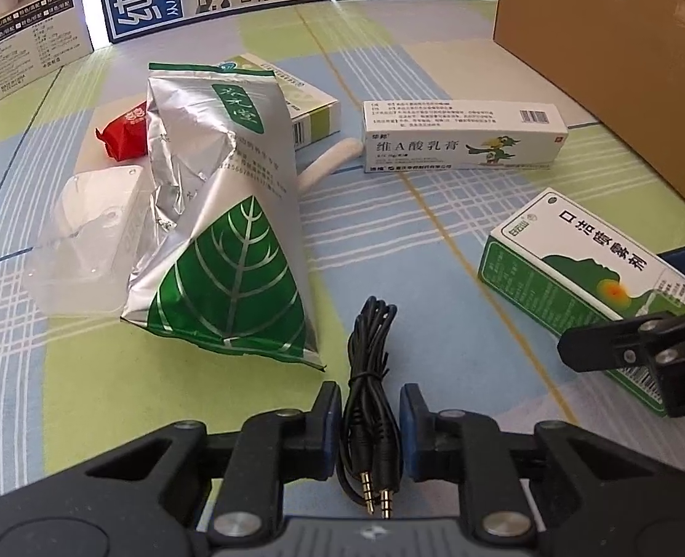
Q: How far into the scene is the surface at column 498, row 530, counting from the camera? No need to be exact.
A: approximately 56 millimetres
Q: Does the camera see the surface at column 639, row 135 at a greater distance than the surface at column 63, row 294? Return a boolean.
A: true
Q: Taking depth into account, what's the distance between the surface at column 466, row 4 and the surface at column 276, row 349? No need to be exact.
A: approximately 533 millimetres
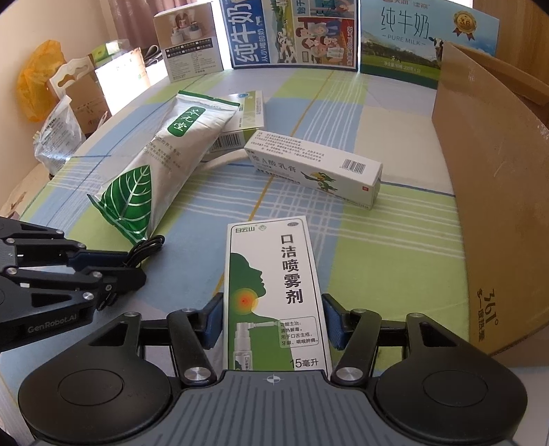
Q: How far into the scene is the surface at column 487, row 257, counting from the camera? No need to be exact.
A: approximately 133 millimetres
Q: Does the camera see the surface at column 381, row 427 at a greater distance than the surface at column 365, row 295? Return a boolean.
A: false
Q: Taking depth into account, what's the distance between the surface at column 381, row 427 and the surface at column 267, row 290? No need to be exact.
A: approximately 96 millimetres
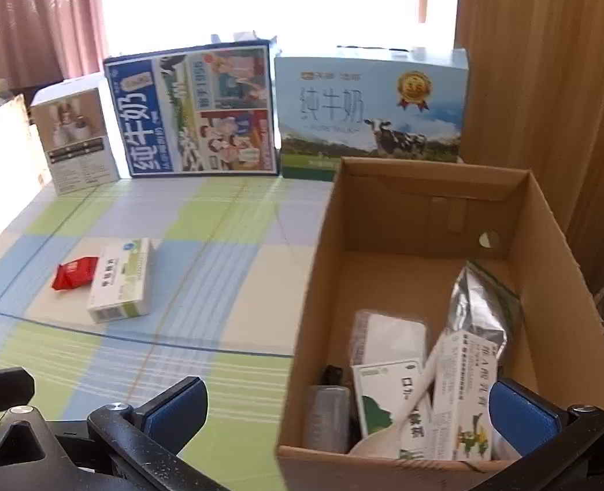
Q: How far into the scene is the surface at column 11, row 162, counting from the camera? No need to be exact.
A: approximately 1224 millimetres
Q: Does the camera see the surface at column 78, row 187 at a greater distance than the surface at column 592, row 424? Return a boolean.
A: true
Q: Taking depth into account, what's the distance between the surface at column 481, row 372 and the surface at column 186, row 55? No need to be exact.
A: approximately 567 millimetres
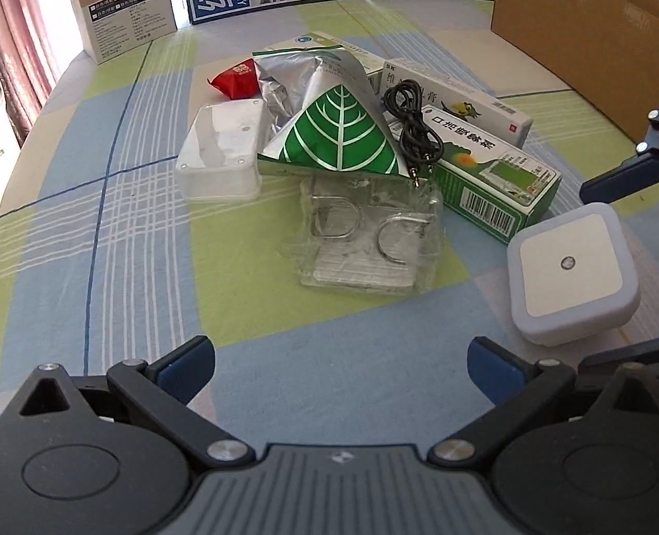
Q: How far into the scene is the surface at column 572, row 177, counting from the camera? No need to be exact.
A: approximately 254 millimetres
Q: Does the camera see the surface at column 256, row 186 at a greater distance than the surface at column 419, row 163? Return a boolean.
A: true
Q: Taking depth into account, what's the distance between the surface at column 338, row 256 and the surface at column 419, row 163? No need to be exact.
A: approximately 70 millimetres
